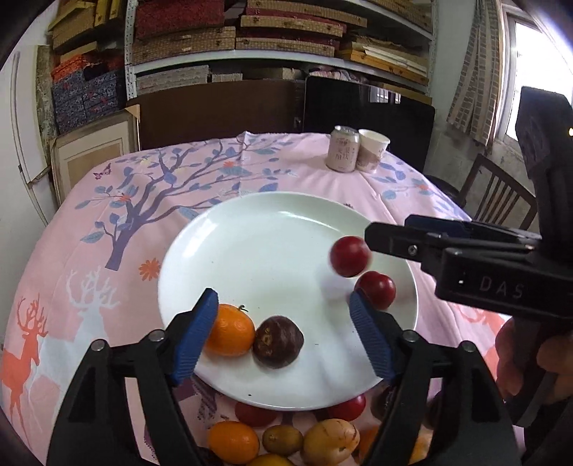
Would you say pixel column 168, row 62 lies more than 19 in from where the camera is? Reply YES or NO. YES
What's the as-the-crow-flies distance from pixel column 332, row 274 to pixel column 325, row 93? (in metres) 1.054
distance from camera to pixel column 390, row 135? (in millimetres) 1146
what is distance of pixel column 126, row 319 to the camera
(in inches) 6.8
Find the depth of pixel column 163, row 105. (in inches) 33.2
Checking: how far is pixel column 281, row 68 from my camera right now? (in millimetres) 939
